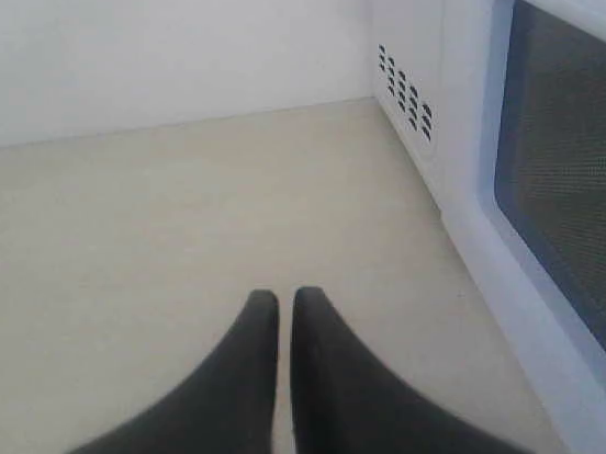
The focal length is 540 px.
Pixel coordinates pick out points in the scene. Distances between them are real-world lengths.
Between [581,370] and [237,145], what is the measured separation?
408 millimetres

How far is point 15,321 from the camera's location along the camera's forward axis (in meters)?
0.39

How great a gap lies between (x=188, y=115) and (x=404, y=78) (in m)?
0.27

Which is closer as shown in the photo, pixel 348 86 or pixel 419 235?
pixel 419 235

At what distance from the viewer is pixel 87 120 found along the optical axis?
2.002 feet

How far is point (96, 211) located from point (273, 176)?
16.9 centimetres

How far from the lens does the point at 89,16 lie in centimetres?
54.0

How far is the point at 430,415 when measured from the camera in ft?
0.23

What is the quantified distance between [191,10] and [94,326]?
33.8 cm

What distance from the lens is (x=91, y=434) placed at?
31.1 cm

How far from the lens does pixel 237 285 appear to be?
0.40 metres

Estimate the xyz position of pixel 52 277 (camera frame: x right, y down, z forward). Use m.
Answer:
(-0.199, 0.040, 0.428)

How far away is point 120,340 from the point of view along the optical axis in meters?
0.37

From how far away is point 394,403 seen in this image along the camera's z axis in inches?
2.85

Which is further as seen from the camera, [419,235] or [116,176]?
[116,176]

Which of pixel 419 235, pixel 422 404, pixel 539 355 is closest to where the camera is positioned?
pixel 422 404

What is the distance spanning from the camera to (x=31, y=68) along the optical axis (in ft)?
1.86

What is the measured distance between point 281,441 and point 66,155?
0.44 metres

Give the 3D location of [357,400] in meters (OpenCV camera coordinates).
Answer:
(0.007, 0.023, 0.073)

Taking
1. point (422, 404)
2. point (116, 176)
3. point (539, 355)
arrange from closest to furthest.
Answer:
point (422, 404) → point (539, 355) → point (116, 176)

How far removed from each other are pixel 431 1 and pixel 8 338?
0.37 meters

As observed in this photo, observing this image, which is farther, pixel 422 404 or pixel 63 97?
pixel 63 97

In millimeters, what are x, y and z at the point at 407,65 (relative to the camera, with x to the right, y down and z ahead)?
(88, -136, 453)
